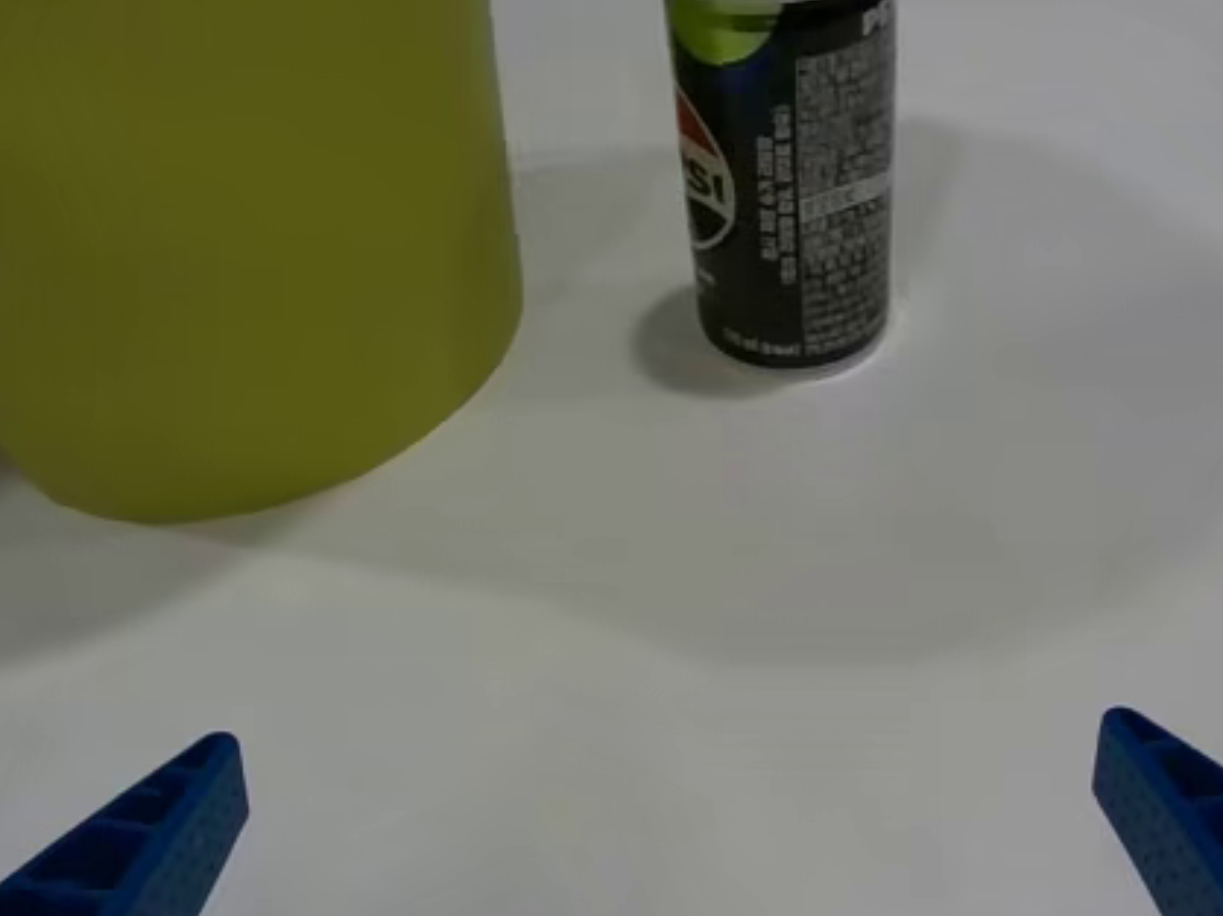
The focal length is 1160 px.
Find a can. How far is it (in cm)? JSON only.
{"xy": [779, 54], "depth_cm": 24.2}
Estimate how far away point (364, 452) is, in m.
0.29
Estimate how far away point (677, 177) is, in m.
0.39
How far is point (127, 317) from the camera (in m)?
0.25
